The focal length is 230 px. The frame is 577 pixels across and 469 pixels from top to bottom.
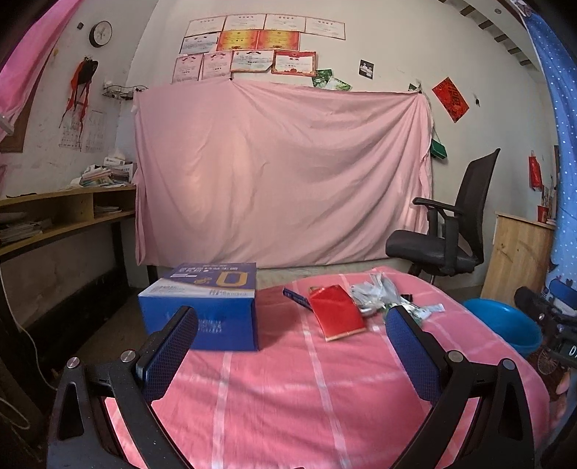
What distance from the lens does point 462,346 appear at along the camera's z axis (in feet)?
0.744

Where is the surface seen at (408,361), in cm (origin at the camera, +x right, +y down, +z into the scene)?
(5.1, 5.3, 7.4)

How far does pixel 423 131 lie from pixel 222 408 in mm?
1632

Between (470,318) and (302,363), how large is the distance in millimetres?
322

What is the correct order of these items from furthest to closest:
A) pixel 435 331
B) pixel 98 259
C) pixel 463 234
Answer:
pixel 98 259, pixel 463 234, pixel 435 331

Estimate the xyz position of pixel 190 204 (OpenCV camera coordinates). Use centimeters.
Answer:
(-56.7, -17.6, 121.0)

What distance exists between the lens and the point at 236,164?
121.2 cm

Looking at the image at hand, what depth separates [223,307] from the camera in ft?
0.775

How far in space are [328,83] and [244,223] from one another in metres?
1.026

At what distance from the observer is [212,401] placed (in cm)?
16.4

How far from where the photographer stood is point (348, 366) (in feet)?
0.751

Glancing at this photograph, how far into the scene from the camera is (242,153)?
1206 millimetres

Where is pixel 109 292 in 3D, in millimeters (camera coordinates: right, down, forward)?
(-1207, 376, 1127)

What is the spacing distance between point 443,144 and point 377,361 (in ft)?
5.507

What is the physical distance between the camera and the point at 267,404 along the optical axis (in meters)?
0.173

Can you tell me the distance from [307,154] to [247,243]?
62.0 centimetres

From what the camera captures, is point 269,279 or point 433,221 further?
point 269,279

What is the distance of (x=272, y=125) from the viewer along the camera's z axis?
1191 millimetres

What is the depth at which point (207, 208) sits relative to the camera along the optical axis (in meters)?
1.228

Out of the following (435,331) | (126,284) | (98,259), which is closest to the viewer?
(435,331)

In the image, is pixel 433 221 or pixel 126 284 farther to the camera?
pixel 126 284

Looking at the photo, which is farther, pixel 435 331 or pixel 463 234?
pixel 463 234

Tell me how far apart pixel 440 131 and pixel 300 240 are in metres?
1.322
